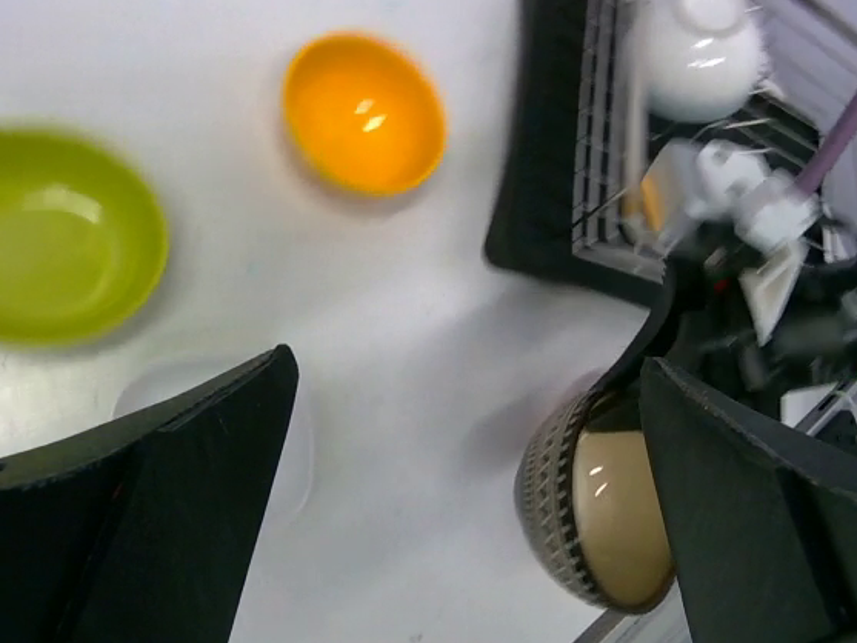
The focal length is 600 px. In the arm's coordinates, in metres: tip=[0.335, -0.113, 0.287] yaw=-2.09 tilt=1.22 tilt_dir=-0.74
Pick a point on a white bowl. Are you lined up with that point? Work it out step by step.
White bowl: at (702, 57)
Where the gripper would land, going straight down: (258, 423)
Offset right in the picture ≈ 0.272 m
Offset up in the picture ≈ 0.284 m
Picture right, in the arm's axes = (cos(yaw), sin(yaw)) = (cos(-2.09), sin(-2.09)) = (-0.496, -0.868)
Picture up, in the arm's axes = (-sin(yaw), cos(yaw)) = (0.868, -0.496)
Move = offset right × picture right + offset up × picture up = 0.272 × (-0.496, -0.868) + 0.284 × (0.868, -0.496) = (0.112, -0.377) m
Goal = tip + move = (0.335, -0.113) + (0.112, -0.377) = (0.447, -0.490) m
Distance to move = √(0.112² + (-0.377)²) = 0.393 m
Lined up (within 0.02 m)? 0.393 ≥ 0.02, so no
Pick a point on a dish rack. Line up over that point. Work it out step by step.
Dish rack: at (570, 223)
Where the gripper would land, going straight down: (258, 423)
Offset right in the picture ≈ 0.214 m
Offset up in the picture ≈ 0.166 m
Picture right, in the arm's axes = (cos(yaw), sin(yaw)) = (cos(-2.09), sin(-2.09)) = (-0.496, -0.868)
Picture up, in the arm's axes = (-sin(yaw), cos(yaw)) = (0.868, -0.496)
Move = offset right × picture right + offset up × picture up = 0.214 × (-0.496, -0.868) + 0.166 × (0.868, -0.496) = (0.038, -0.268) m
Goal = tip + move = (0.335, -0.113) + (0.038, -0.268) = (0.373, -0.381) m
Distance to move = √(0.038² + (-0.268)²) = 0.271 m
Lined up before moving (within 0.02 m)? 0.271 ≥ 0.02, so no
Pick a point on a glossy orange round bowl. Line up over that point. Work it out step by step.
Glossy orange round bowl: at (363, 114)
Where the gripper would land, going straight down: (258, 423)
Offset right in the picture ≈ 0.041 m
Offset up in the picture ≈ 0.216 m
Picture right, in the arm's axes = (cos(yaw), sin(yaw)) = (cos(-2.09), sin(-2.09)) = (-0.496, -0.868)
Picture up, in the arm's axes = (-sin(yaw), cos(yaw)) = (0.868, -0.496)
Move = offset right × picture right + offset up × picture up = 0.041 × (-0.496, -0.868) + 0.216 × (0.868, -0.496) = (0.167, -0.143) m
Goal = tip + move = (0.335, -0.113) + (0.167, -0.143) = (0.502, -0.256) m
Distance to move = √(0.167² + (-0.143)²) = 0.220 m
Lined up before moving (within 0.02 m)? 0.220 ≥ 0.02, so no
